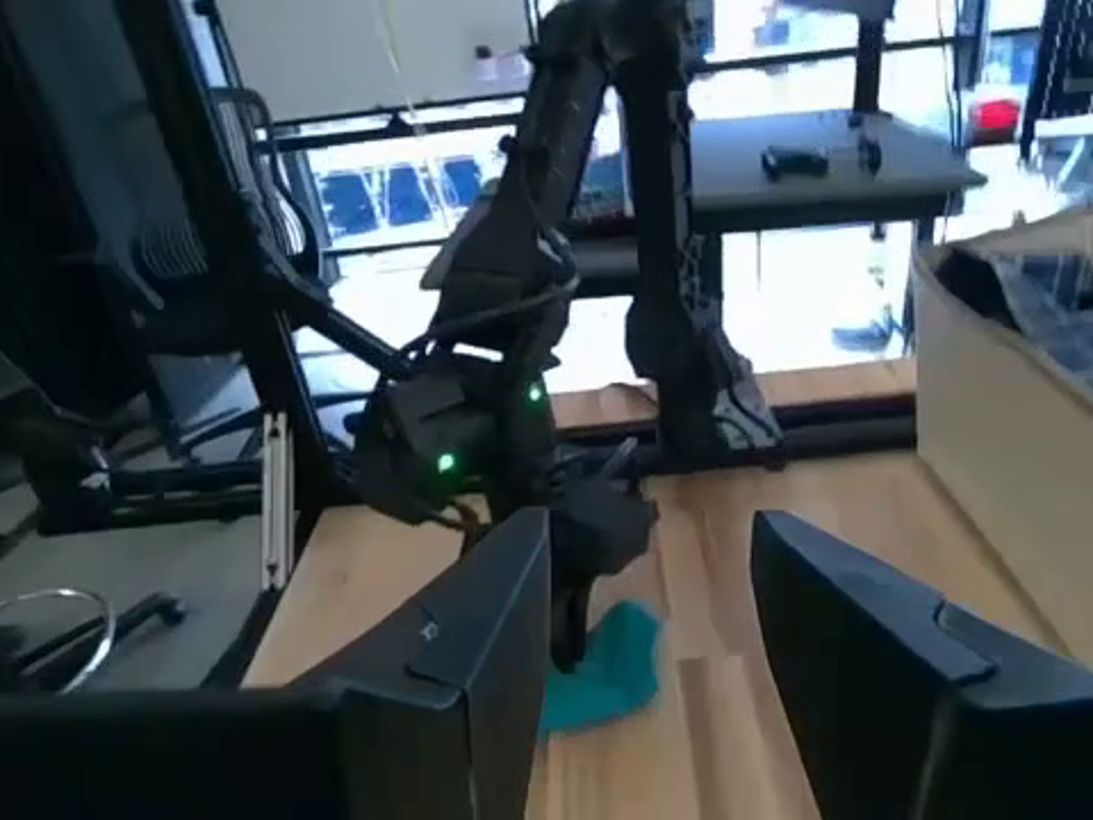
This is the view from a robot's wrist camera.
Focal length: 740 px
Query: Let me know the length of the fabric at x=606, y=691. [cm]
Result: Somewhere around 10.2 cm.
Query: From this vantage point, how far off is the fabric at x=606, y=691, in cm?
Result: Around 49.2 cm.
